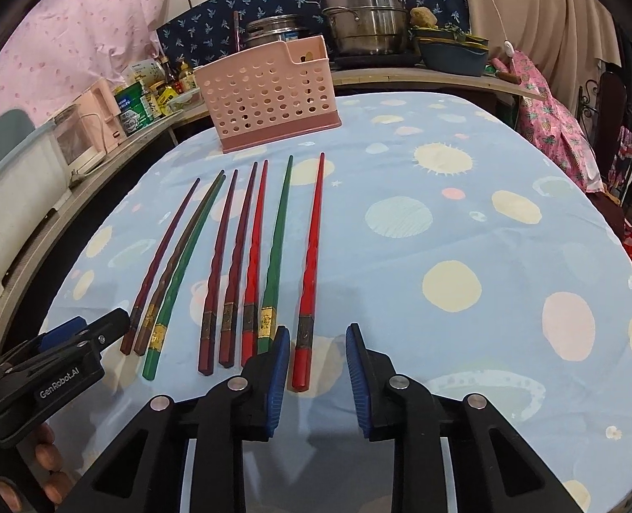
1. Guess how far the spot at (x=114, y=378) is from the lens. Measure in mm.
Approximately 131 mm.
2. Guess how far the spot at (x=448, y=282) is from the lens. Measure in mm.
Approximately 134 mm.
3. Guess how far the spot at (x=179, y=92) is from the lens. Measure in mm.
Approximately 842 mm.
